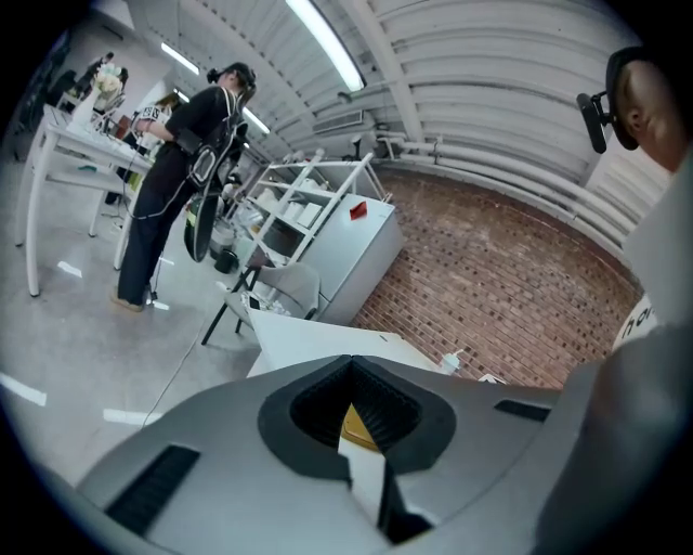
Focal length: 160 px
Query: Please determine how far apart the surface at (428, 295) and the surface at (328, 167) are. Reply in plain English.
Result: Around 1.94 m.
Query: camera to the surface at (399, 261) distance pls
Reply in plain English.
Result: The depth is 1.72 m.
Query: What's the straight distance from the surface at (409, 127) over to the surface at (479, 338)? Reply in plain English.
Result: Close to 2.45 m.
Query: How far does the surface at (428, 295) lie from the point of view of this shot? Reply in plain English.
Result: Its depth is about 1.46 m.
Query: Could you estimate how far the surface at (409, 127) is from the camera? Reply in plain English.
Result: I'd say 1.56 m.
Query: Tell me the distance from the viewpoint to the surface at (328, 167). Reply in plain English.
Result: Somewhere near 1.89 m.
